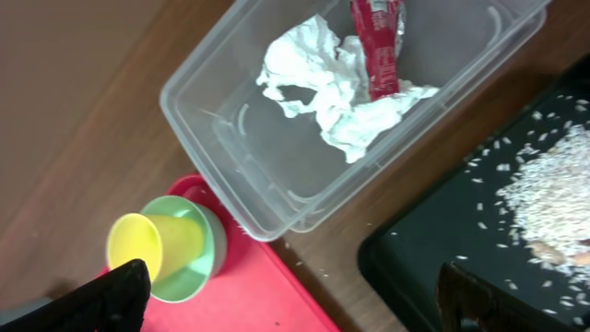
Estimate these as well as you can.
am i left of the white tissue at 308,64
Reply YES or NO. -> YES.
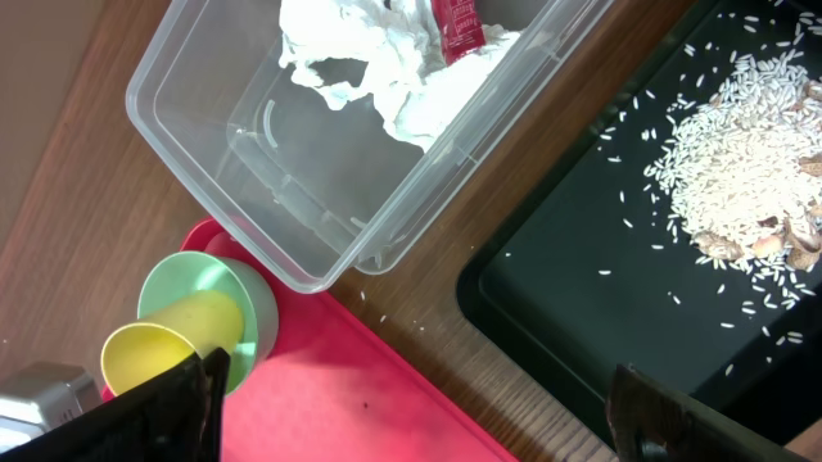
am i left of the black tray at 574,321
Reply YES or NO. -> YES.
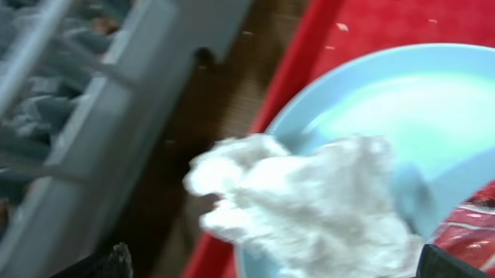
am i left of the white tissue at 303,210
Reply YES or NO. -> YES.
